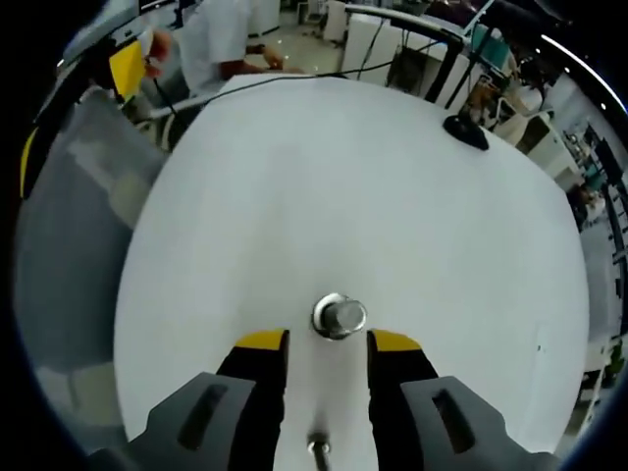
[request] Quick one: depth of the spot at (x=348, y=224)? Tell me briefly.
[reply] Roughly 19.6 centimetres from the viewpoint.
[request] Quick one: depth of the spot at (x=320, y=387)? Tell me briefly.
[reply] 14.1 centimetres or so.
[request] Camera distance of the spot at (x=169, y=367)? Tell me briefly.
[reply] Depth: 12.7 centimetres.
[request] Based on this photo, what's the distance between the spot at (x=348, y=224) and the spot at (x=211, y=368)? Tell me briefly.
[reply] Roughly 18.4 centimetres in a straight line.
